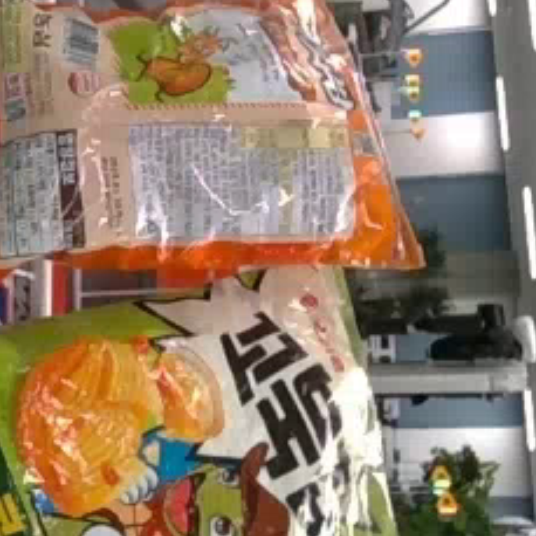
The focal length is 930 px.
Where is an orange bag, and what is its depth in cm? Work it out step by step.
Location: (197, 136)
Opposite edges: (172, 3), (190, 269)
Size in the image = √((190 - 172)² + (269 - 3)²) = 267 px
Physical size ≈ 13.3 cm
Distance from the camera = focal length × physical size / size in the image = 930 × 13.3 / 267 = 46.3 cm
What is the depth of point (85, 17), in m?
0.437
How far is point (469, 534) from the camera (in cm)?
613.8
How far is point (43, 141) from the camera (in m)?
0.400
